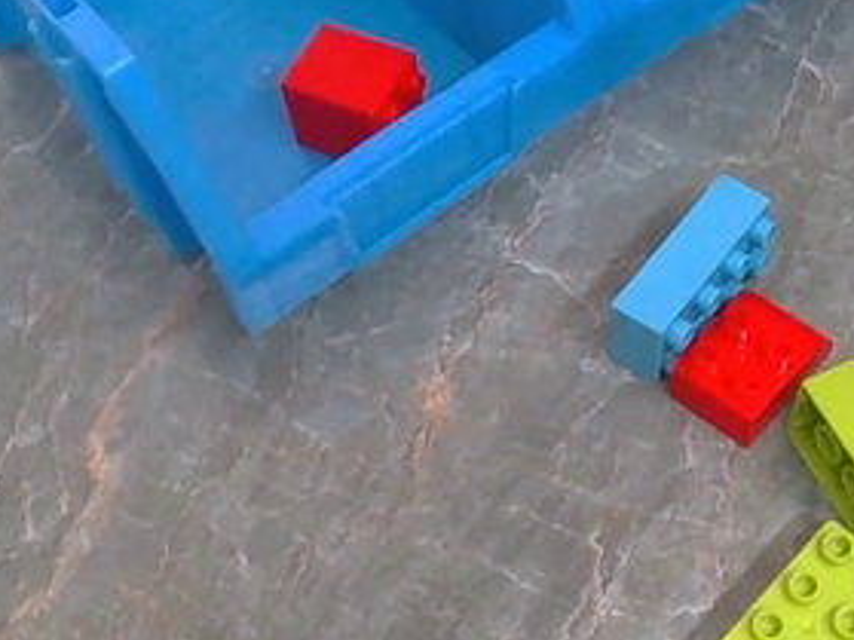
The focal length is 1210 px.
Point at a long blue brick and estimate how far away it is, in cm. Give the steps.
Pixel: (714, 252)
Opposite edges: (620, 364), (763, 195)
Apparent size = sqrt((763 - 620)^2 + (364 - 195)^2) = 221 px
Real size: about 7.1 cm
Depth = focal length * real size / apparent size = 1210 * 7.1 / 221 = 38.9 cm
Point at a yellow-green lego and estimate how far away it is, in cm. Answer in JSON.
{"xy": [837, 595], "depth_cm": 34.2}
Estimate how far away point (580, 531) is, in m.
0.377
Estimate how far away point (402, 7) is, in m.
0.473
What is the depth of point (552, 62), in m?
0.389
